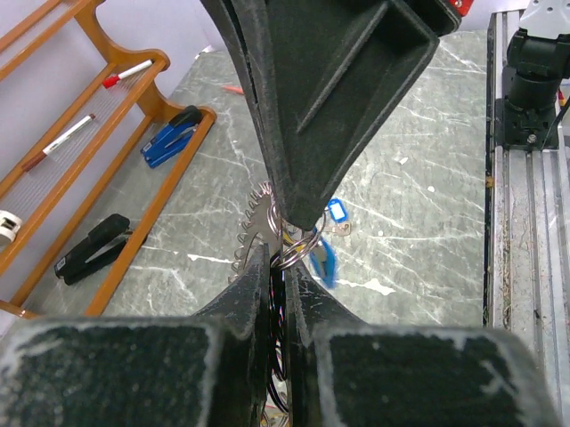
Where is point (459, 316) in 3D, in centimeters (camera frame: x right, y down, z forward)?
(20.9, 12.0, 41.4)

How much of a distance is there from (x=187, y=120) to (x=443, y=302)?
573mm

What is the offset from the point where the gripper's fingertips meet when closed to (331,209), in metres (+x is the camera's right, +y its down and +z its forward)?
(0.073, -0.029, 0.398)

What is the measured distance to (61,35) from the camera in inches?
24.82

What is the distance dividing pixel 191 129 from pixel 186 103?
5.71 inches

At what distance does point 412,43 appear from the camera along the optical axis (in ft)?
0.384

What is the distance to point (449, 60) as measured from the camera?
2.229 ft

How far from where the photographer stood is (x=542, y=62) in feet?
1.522

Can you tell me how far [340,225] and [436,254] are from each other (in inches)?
5.52

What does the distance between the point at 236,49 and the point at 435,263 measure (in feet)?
1.373

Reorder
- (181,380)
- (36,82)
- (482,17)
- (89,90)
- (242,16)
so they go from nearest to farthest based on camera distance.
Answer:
1. (181,380)
2. (242,16)
3. (36,82)
4. (89,90)
5. (482,17)

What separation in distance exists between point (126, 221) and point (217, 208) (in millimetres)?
153

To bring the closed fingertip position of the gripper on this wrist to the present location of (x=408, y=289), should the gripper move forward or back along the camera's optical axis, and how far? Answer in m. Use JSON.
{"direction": "forward", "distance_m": 0.299}

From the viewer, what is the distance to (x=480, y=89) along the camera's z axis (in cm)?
61.4

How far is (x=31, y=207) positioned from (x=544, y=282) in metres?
0.690

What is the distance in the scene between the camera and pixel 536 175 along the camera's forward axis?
0.491 meters

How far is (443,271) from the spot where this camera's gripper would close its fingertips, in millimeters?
368

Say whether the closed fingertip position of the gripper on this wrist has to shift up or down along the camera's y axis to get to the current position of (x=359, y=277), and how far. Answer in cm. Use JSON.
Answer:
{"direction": "down", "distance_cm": 6.5}

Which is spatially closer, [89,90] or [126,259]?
[126,259]

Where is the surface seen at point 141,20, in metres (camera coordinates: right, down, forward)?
(-0.328, -0.448, 0.792)

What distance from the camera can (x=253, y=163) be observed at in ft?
2.158

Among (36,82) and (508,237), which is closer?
(508,237)

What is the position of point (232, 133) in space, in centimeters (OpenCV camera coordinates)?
(-10.9, -17.1, 72.6)

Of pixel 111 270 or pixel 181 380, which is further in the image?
pixel 111 270

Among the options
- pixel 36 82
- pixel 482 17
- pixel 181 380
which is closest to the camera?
pixel 181 380

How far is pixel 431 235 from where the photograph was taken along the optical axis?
19.00 inches

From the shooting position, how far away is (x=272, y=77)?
10.8 centimetres
